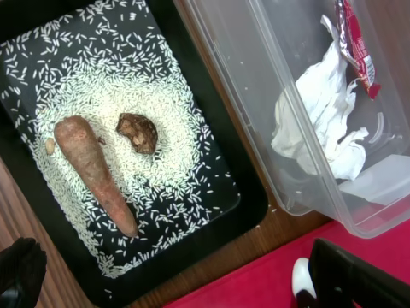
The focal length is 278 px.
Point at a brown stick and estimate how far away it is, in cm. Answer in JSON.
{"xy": [96, 167], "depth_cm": 24.2}
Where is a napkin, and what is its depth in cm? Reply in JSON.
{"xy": [323, 111], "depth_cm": 29.3}
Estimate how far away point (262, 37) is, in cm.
19.5
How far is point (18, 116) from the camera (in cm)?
25.5
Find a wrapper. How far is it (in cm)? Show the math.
Position in the image: (355, 47)
Endpoints: (342, 53), (365, 46)
Size in the image = √((365 - 342)² + (53 - 46)²) = 24 px
True size ≈ 2.4 cm
Distance = focal length · true size / size in the image = 278 · 2.4 / 24 = 27.8 cm
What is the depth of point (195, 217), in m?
0.292
